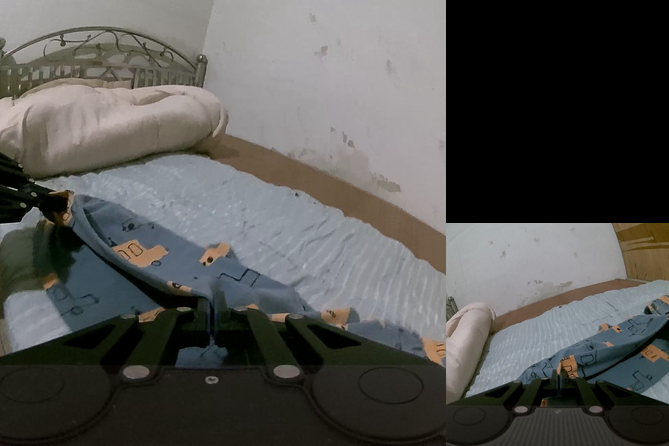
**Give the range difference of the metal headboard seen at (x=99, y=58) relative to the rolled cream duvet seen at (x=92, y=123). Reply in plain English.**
By about 0.663 meters.

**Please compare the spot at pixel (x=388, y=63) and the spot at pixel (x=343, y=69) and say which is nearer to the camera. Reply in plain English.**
The spot at pixel (x=388, y=63).

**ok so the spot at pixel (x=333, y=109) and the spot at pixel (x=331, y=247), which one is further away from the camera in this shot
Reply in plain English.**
The spot at pixel (x=333, y=109), it's more distant.

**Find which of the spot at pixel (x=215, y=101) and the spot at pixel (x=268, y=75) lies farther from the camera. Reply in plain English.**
The spot at pixel (x=268, y=75) is further.

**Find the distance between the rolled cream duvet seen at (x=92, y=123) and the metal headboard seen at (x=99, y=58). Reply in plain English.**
Somewhere around 1.105 meters.

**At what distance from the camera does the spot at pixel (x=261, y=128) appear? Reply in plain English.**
Looks like 1.595 meters.

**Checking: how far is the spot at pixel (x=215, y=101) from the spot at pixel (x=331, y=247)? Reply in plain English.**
Looks like 0.777 meters.

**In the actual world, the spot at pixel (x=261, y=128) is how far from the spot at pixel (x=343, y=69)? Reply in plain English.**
The distance is about 0.672 meters.

